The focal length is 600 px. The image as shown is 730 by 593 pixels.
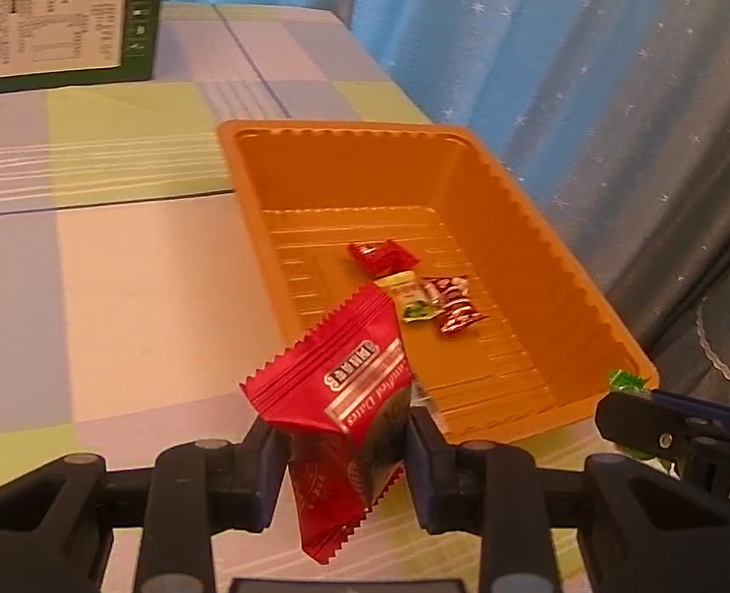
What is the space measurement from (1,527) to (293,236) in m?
0.364

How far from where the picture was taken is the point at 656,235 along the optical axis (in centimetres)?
117.2

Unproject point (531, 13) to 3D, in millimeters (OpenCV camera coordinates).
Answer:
(270, -451, 859)

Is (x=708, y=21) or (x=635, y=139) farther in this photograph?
(x=635, y=139)

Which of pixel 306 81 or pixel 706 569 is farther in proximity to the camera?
pixel 306 81

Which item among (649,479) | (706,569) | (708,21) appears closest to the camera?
(706,569)

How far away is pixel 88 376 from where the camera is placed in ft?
1.012

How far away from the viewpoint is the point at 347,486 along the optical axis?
0.428 ft

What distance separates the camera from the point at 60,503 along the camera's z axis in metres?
0.077

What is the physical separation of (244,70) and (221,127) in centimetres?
23.1

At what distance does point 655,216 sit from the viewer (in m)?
1.094

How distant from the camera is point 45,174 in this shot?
40.1 centimetres

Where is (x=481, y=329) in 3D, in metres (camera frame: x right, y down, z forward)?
(0.082, 0.024, 0.418)

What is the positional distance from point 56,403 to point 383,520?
0.186 m

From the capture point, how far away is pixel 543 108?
40.84 inches

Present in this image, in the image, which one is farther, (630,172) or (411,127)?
(630,172)

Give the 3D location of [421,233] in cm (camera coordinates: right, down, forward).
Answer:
(4.5, -5.0, 47.4)

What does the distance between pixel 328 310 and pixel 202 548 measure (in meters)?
0.322

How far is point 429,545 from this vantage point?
297 mm

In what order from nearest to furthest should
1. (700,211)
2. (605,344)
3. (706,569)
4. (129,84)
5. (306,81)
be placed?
(706,569) < (605,344) < (129,84) < (306,81) < (700,211)

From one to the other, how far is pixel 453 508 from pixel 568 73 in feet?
3.399

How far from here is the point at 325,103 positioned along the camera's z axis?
22.75 inches

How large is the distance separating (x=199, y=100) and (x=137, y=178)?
0.449 ft
